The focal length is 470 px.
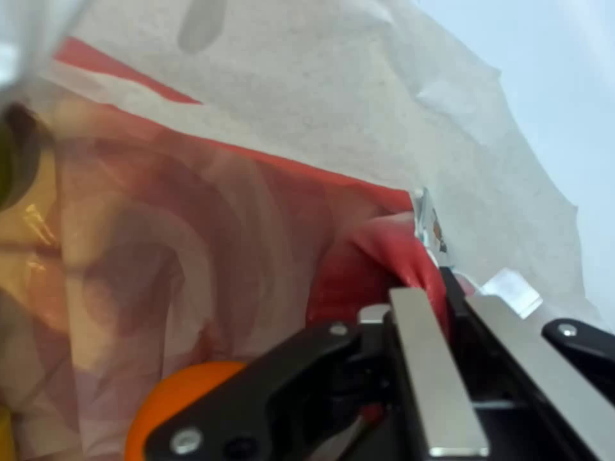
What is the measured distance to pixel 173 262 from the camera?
211 mm

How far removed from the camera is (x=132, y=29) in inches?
7.86

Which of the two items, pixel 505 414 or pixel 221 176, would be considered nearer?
pixel 505 414

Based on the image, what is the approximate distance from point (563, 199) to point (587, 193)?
1.2 cm

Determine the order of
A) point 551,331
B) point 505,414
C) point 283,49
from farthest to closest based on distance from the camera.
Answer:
1. point 283,49
2. point 551,331
3. point 505,414

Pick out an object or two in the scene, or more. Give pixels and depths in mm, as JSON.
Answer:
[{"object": "red packet", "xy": [398, 246], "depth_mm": 144}]

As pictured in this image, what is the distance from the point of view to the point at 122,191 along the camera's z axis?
205 mm

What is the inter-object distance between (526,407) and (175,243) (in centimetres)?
15.9

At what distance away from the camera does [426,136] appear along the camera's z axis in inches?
7.59

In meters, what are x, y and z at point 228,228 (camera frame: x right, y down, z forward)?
(-0.034, -0.001, 0.208)

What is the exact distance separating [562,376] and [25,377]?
0.230 meters

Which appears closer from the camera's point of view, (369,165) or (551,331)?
(551,331)

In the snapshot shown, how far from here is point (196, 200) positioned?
0.675 feet

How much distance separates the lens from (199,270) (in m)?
0.211

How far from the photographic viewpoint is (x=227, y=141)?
0.200 meters

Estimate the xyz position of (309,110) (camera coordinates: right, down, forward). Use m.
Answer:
(0.001, -0.050, 0.195)

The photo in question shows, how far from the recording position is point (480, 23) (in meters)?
0.187

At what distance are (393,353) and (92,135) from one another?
0.160 m
